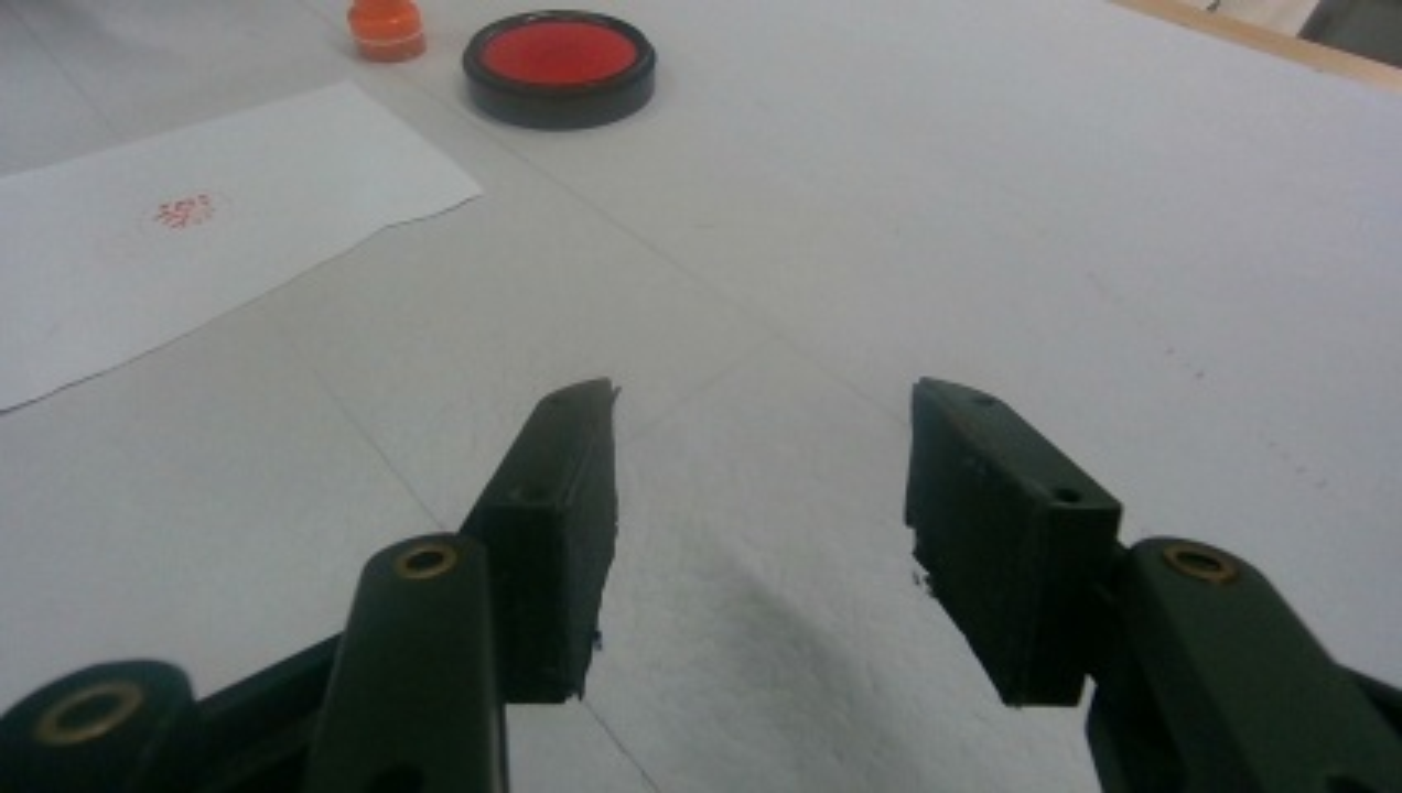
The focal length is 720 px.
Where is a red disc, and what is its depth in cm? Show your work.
Pixel: (543, 54)
Opposite edges: (484, 52), (636, 52)
Size in pixels = 636 - 484 = 152 px
True size ≈ 5.4 cm
Distance = focal length · true size / size in pixels = 720 · 5.4 / 152 = 25.6 cm
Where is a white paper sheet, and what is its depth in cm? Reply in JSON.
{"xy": [157, 229], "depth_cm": 20.1}
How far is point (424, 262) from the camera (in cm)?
19.6
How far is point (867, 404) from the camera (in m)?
0.169
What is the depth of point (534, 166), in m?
0.230
